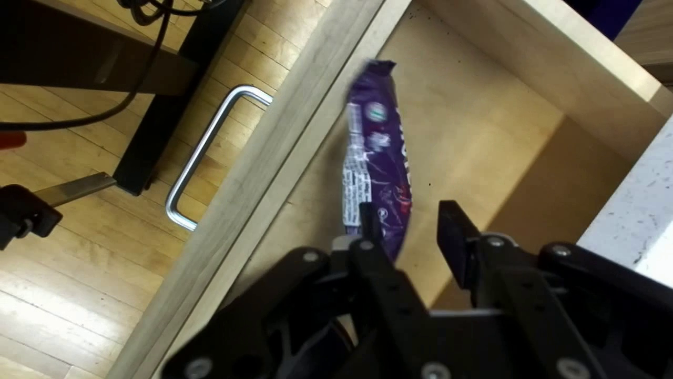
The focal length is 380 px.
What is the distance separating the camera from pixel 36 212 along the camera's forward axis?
282 millimetres

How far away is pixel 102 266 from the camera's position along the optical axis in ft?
3.34

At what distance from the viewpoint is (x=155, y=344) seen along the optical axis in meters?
0.20

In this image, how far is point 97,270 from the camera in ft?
3.34

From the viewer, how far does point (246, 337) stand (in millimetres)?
87

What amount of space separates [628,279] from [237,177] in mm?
158

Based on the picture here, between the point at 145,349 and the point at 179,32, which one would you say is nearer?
the point at 145,349

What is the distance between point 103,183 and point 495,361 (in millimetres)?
410

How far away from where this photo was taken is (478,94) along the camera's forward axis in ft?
1.00

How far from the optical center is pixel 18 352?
104.2 cm

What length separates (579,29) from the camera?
0.21 meters

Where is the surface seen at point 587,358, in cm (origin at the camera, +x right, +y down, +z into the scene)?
(4.6, 3.2, 7.1)

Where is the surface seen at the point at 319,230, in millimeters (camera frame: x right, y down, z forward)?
(-16, 37, 312)

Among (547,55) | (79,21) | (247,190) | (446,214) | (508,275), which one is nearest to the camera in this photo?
(508,275)

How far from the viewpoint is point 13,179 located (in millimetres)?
950

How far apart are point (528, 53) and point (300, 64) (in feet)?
0.54

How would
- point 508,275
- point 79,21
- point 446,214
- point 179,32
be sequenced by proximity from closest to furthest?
point 508,275 < point 446,214 < point 79,21 < point 179,32

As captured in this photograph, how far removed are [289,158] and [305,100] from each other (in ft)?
0.11

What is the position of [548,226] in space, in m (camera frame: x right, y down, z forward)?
(0.179, 0.035, 0.330)

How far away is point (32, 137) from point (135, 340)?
0.99m

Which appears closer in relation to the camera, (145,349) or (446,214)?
(446,214)

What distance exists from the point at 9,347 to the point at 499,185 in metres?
1.32
